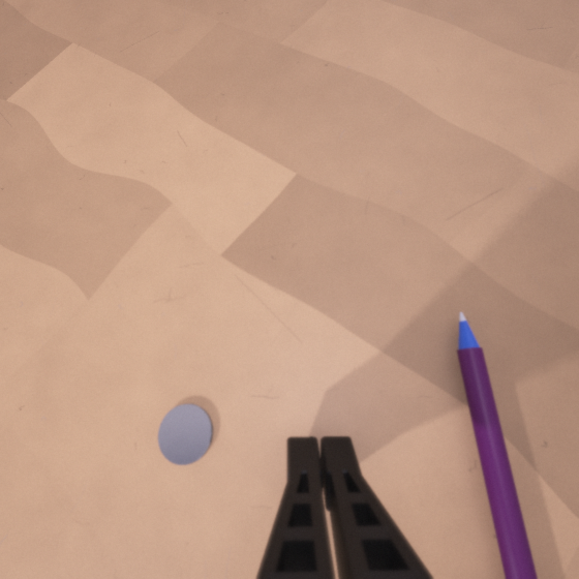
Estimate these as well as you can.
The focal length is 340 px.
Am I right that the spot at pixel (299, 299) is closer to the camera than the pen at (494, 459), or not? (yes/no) no
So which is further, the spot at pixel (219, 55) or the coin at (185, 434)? spot at pixel (219, 55)
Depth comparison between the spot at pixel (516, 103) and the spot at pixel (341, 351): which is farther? spot at pixel (516, 103)
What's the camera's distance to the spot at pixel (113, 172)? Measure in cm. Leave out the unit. 16.9
